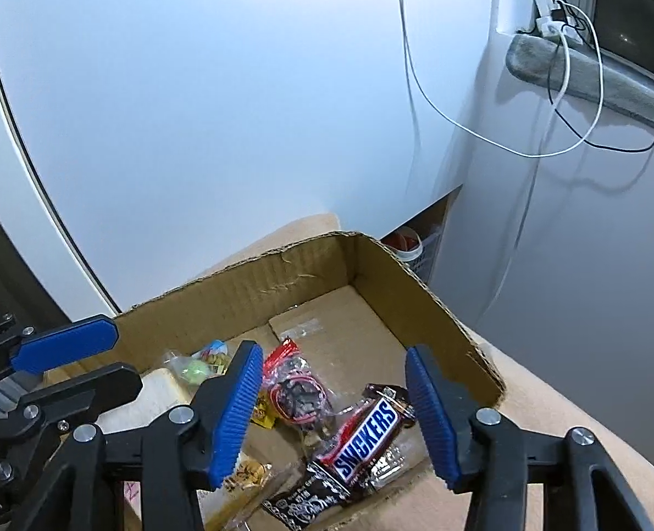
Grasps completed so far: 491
Estimate the camera's range to the cardboard box seen at (431, 302). (in centimeters) Round it. Digits only.
20
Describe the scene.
Several wrapped snacks, including a Snickers, sit in a brown container on a beige surface. Black gripper fingers with blue pads reach in from the bottom corners. Behind are pale walls or panels, with white and black cables hanging at the upper right.
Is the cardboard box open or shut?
It's open.
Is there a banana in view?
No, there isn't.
Tell me the distance from the viewpoint to point (336, 214). (in centimeters) Round it. Digits only.
42
Is it more than 9.7 cm from the camera to the black packet seen at (307, 503)? Write 1 for yes and 0 for no.
1
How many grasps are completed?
491 grasps have been completed so far.
